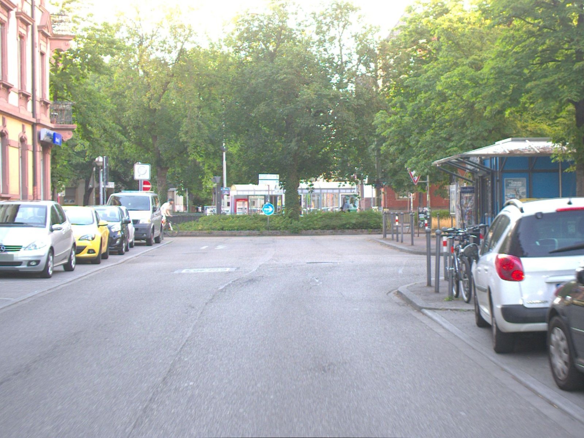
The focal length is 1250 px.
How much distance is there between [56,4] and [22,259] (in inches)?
1052

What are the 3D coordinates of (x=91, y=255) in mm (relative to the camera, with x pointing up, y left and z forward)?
(-903, 5004, 31247)

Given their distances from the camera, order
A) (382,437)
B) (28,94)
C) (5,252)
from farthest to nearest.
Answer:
1. (28,94)
2. (5,252)
3. (382,437)

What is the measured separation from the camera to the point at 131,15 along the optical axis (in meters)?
62.2

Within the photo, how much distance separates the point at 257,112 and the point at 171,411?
5537 centimetres

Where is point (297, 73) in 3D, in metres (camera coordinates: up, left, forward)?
(7.01, -0.28, 60.66)

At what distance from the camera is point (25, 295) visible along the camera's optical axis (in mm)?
21125

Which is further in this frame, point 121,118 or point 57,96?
point 121,118

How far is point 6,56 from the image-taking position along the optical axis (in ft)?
135

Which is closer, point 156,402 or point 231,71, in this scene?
point 156,402

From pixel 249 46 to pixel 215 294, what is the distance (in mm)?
46196

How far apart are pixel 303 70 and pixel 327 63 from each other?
3.48 meters

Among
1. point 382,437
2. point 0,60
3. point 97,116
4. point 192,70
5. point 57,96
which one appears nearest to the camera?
point 382,437

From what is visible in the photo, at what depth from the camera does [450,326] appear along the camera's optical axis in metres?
15.7

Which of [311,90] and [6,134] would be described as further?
[311,90]

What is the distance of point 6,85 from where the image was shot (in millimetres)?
40986

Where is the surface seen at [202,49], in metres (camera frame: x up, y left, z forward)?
(8.29, 4.39, 61.48)

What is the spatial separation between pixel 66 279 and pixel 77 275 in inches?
45.8

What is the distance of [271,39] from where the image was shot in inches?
2581

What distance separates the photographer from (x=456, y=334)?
48.6ft

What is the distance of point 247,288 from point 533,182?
663 inches

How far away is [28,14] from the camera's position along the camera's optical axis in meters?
44.7

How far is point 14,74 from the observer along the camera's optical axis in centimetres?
4297
